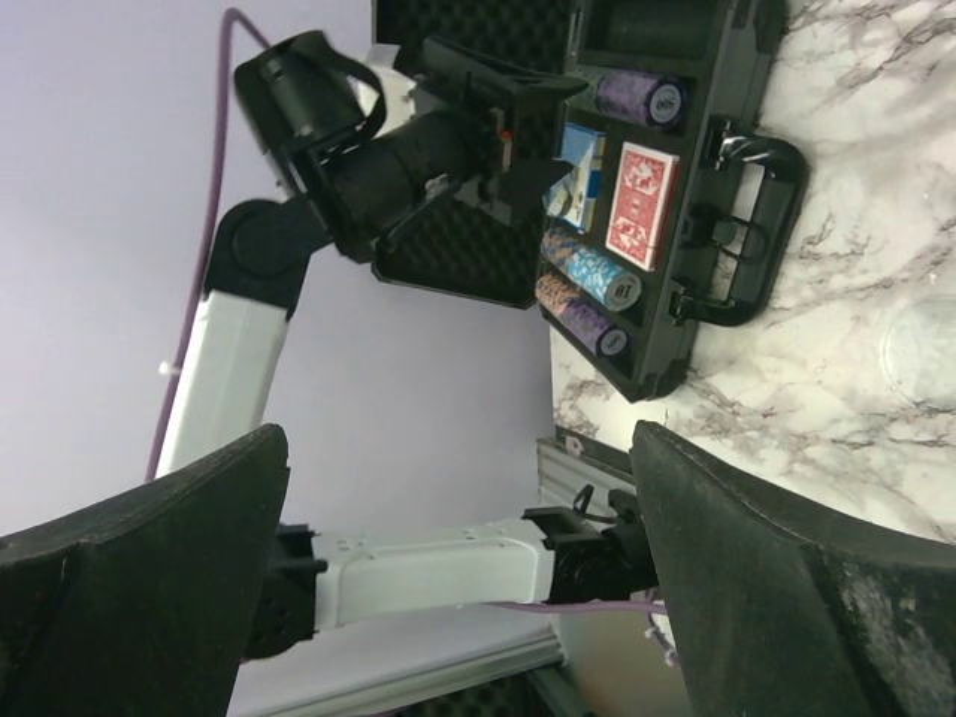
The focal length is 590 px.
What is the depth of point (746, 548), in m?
0.08
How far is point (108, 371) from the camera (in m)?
0.65
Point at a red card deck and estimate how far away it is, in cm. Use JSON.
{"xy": [646, 171], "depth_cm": 46.1}
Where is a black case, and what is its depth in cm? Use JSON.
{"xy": [719, 45], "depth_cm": 38.3}
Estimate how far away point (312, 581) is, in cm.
41.2
